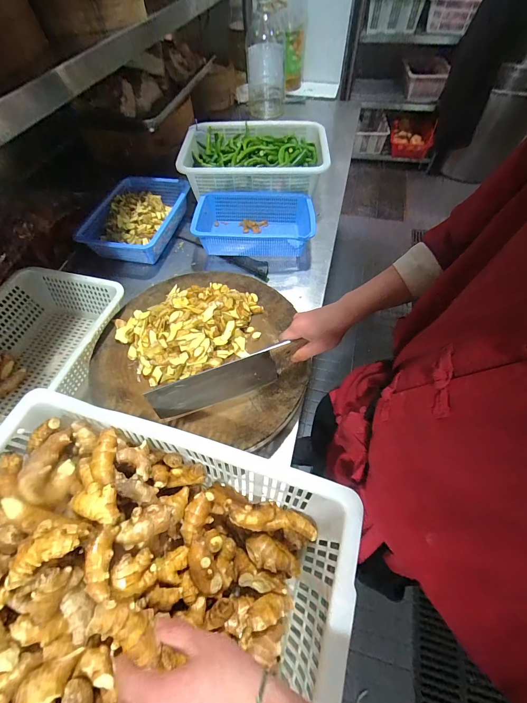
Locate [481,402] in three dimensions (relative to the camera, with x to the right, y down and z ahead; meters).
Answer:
(0.156, 0.036, 0.213)

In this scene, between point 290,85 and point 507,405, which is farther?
point 290,85

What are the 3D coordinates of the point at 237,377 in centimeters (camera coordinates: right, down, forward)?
(-4.3, 4.3, 49.7)

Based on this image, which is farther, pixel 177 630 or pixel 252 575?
pixel 252 575

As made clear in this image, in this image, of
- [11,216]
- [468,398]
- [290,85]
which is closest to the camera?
[468,398]

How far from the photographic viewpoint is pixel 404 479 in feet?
0.914

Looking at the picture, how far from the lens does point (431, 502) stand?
0.248 m

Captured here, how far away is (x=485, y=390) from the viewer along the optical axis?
212mm

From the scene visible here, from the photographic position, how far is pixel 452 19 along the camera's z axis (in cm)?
179.4

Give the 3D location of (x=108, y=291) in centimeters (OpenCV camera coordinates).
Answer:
(-33.8, -13.1, 64.9)

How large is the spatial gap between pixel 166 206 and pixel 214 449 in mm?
844

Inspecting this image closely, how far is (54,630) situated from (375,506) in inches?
14.42

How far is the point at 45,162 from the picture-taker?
108.1cm

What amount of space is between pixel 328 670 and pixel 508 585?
0.191 metres

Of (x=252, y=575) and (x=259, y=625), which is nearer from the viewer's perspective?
(x=259, y=625)

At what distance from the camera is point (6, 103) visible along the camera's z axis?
0.427 metres

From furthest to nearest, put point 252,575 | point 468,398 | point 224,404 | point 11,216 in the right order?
point 11,216 > point 224,404 > point 252,575 > point 468,398

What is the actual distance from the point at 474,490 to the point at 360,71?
248.3 centimetres

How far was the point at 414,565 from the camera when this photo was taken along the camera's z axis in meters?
0.262

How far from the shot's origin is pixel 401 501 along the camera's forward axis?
0.918 feet

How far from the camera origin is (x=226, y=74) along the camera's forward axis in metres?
1.280

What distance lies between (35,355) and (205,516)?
0.539m

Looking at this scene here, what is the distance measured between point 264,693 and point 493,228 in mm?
432
